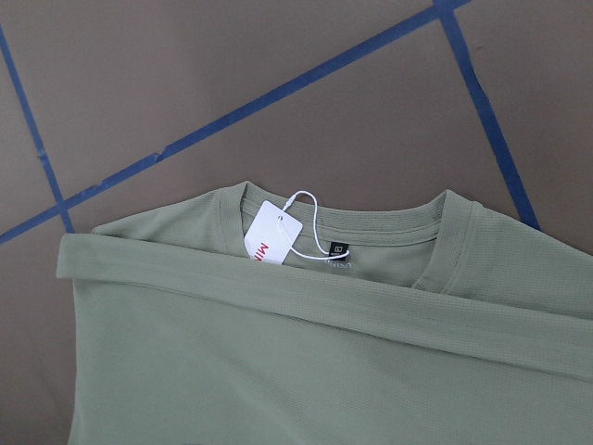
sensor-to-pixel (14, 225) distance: 18 inches.
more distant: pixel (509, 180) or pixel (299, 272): Pixel (299, 272).
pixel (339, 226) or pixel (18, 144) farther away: Pixel (18, 144).
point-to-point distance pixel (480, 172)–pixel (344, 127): 4 inches.
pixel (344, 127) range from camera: 13 inches.
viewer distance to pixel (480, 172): 12 inches.
